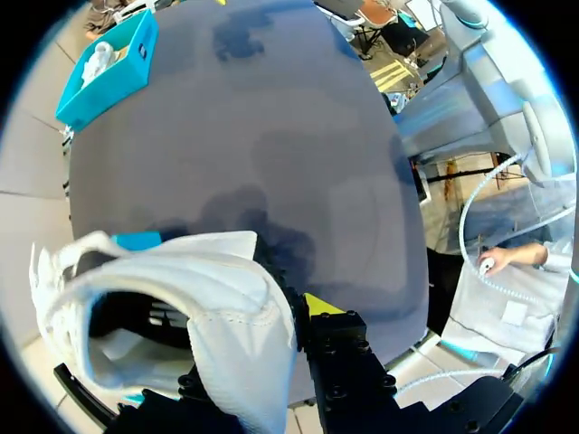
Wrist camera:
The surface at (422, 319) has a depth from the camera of 46.0 cm.
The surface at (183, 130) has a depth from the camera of 33.9 cm.
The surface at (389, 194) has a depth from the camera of 42.5 cm.
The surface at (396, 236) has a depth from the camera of 43.0 cm.
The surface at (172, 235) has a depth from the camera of 33.8 cm.
